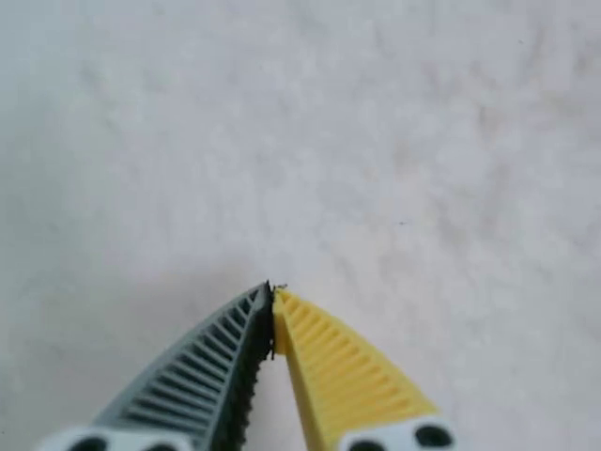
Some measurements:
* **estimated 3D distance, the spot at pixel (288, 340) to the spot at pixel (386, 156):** 8 cm
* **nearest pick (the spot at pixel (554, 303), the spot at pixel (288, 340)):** the spot at pixel (288, 340)
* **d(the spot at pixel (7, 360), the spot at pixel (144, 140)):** 9 cm
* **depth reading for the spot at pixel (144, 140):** 16 cm
